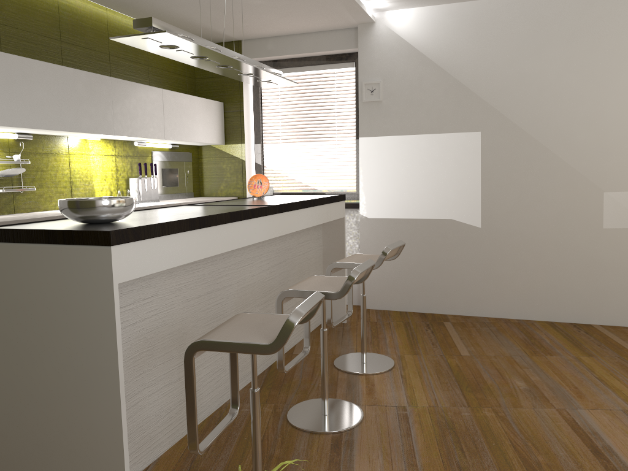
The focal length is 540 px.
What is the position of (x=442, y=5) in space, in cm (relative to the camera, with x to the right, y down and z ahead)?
(112, -199, 472)

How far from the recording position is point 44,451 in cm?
217

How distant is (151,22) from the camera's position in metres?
2.59

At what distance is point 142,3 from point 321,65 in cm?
184

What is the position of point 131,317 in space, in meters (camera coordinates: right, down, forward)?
(-0.80, 0.36, 2.37)

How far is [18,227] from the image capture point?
7.15ft

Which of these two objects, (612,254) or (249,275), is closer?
(249,275)

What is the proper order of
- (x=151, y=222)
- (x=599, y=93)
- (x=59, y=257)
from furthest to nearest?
(x=599, y=93)
(x=151, y=222)
(x=59, y=257)

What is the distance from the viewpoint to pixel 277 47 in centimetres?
539

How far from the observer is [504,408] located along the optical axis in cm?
303

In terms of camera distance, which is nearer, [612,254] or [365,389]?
[365,389]

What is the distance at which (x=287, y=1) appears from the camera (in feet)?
14.1

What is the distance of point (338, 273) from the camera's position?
4760mm

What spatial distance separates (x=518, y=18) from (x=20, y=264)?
421 centimetres

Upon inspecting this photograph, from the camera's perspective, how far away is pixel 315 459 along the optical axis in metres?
2.53

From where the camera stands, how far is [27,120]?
3362mm

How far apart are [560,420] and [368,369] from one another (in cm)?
121

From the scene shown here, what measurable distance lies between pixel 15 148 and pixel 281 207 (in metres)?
1.89

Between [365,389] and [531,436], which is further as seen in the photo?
[365,389]

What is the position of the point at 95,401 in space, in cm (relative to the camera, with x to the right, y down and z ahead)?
(-82, 62, 205)

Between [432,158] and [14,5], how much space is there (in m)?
3.43

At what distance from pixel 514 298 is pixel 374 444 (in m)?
2.64

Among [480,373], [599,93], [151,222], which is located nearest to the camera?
[151,222]
